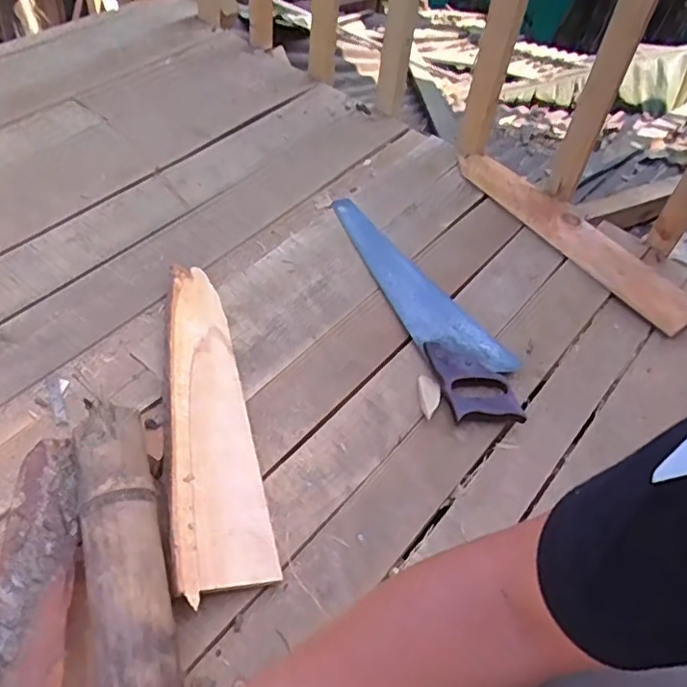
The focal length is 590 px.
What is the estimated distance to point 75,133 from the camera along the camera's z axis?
3.814 feet

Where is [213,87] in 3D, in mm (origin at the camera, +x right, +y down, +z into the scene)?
(-282, -554, 1266)

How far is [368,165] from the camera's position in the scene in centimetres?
113.1

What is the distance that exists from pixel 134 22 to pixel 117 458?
1.369 m

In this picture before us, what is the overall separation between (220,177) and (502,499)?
750mm

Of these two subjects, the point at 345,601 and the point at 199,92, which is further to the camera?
the point at 199,92

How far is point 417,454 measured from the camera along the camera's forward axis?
747 millimetres

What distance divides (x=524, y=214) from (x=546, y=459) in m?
0.469

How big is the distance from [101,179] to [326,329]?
528 millimetres

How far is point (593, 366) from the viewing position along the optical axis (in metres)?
0.874

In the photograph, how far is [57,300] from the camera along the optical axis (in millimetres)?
868

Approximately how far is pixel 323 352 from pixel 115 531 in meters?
0.398

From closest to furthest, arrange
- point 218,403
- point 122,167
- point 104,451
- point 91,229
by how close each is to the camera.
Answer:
point 104,451 < point 218,403 < point 91,229 < point 122,167

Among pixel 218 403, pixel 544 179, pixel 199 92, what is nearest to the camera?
pixel 218 403

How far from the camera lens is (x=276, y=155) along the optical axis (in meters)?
1.140

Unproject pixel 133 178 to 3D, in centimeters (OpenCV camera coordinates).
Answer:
(-37.9, -29.7, 105.5)

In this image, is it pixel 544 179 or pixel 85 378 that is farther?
pixel 544 179

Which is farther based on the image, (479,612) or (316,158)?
(316,158)

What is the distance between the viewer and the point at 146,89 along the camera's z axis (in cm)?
125.0

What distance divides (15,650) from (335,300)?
59.3 cm

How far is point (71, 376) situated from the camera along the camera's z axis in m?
0.796

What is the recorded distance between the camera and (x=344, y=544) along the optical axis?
67.2cm

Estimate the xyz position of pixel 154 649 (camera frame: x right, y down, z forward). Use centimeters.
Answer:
(-15.7, 25.4, 48.5)
